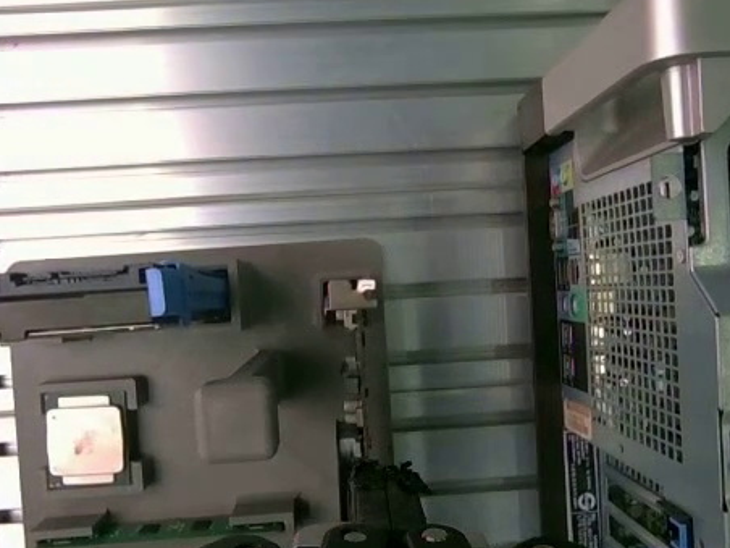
the gpu seen at (359,400) depth: 0.300 meters
straight-line distance the surface at (178,186) to the gpu seen at (359,400): 0.174 meters
camera-to-surface at (262,490) distance: 0.369 meters
